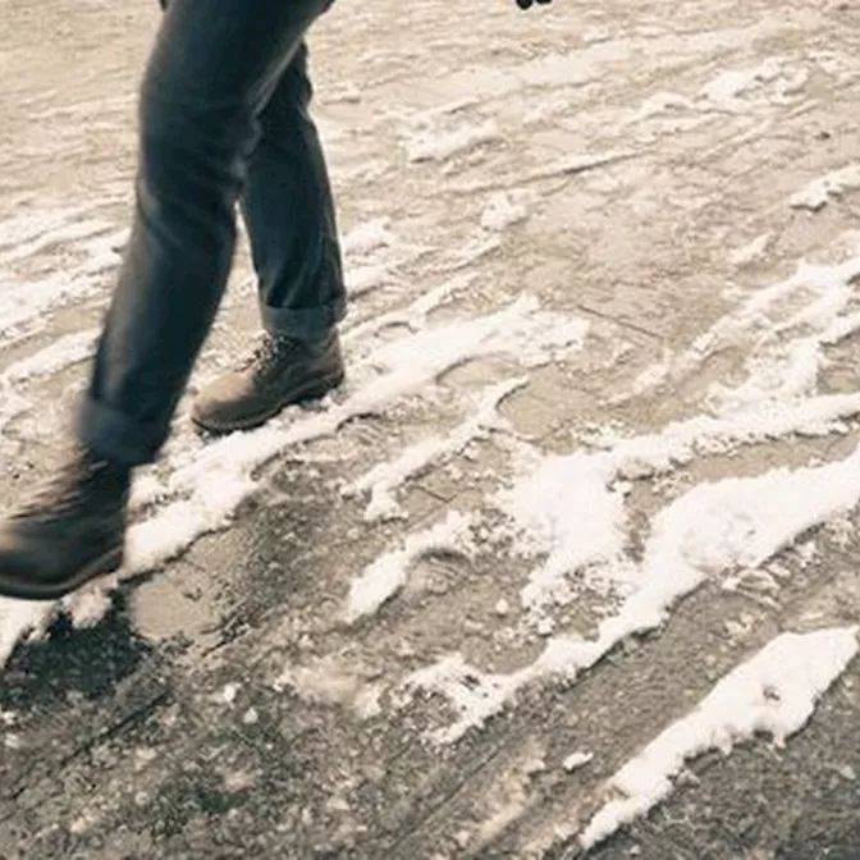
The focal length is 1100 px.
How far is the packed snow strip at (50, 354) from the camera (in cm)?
265.0
